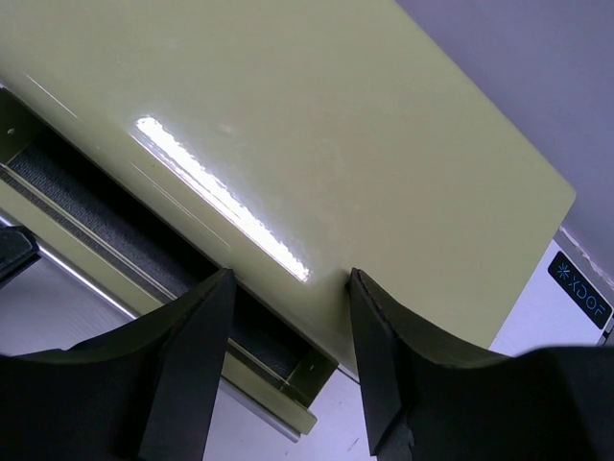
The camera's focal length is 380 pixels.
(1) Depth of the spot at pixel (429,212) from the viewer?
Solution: 16.4 centimeters
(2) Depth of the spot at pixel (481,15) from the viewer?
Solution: 34.5 centimeters
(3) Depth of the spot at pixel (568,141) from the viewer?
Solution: 38.0 centimeters
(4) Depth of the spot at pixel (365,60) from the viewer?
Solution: 16.2 centimeters
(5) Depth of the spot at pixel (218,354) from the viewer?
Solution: 12.3 centimeters
